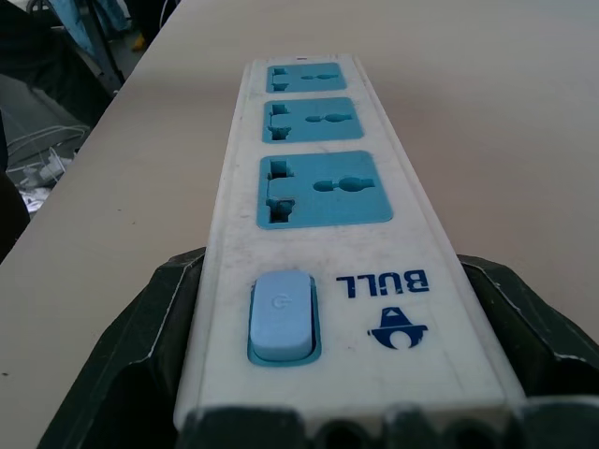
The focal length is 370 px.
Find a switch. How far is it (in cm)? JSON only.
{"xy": [282, 316], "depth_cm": 6.5}
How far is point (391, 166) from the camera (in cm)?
10.3
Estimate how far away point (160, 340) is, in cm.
6.1
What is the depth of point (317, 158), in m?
0.11
